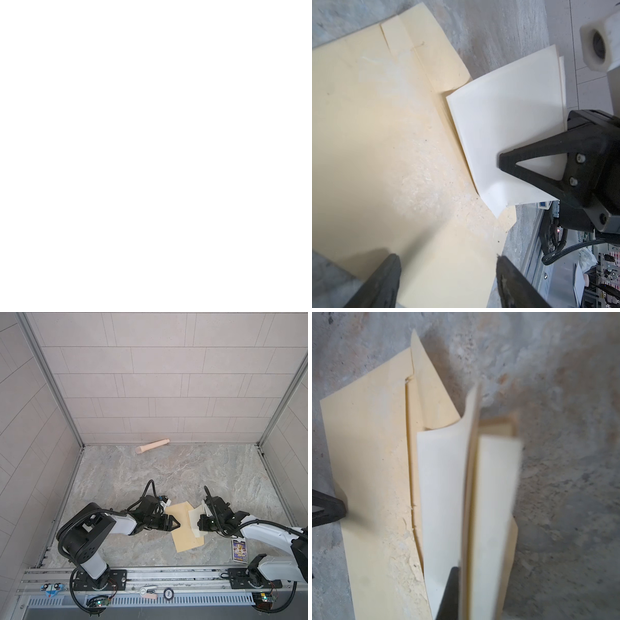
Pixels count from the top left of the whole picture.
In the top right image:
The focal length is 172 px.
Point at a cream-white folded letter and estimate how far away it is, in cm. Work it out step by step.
Location: (504, 120)
Edge pixels: (463, 152), (566, 118)
Size in pixels = sqrt((566 - 463)^2 + (152 - 118)^2) = 108 px
Actual size: about 8.8 cm
Distance = focal length * actual size / size in pixels = 172 * 8.8 / 108 = 14.0 cm
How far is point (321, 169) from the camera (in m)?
0.07
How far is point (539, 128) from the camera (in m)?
0.15
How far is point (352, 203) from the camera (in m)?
0.08
